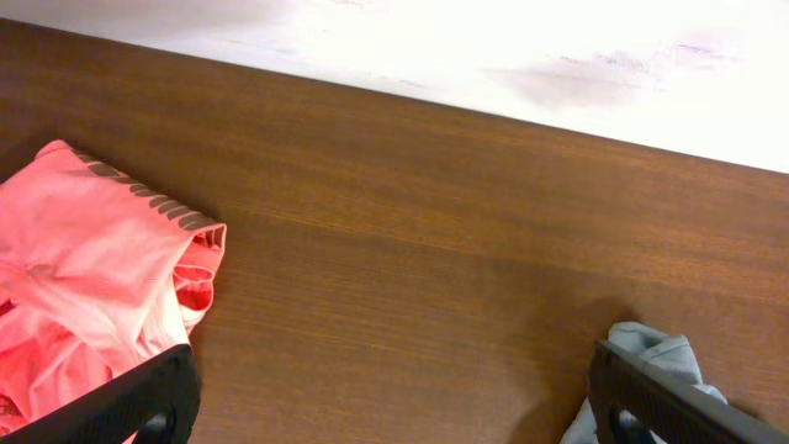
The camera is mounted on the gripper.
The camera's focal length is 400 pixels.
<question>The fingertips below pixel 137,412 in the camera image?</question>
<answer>no</answer>
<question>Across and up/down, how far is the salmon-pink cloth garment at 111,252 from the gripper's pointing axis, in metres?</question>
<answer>0.213 metres to the left, 0.079 metres down</answer>
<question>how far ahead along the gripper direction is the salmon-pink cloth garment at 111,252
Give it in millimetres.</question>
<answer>186 millimetres</answer>
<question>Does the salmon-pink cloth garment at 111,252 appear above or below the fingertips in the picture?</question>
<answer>above</answer>
